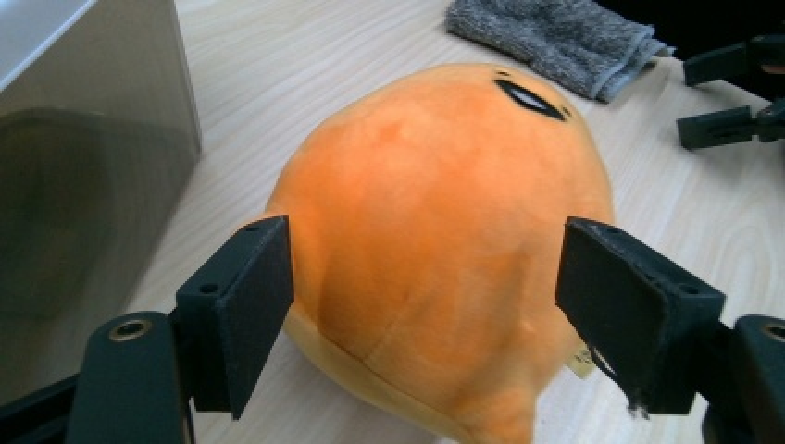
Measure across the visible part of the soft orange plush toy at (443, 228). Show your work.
Physical size ≈ 12.4 cm
Edge pixels: (366, 398), (516, 72)
Size in pixels = √((516 - 366)² + (398 - 72)²) = 359 px
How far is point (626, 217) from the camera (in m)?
0.252
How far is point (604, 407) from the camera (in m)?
0.184
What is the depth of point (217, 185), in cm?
22.6
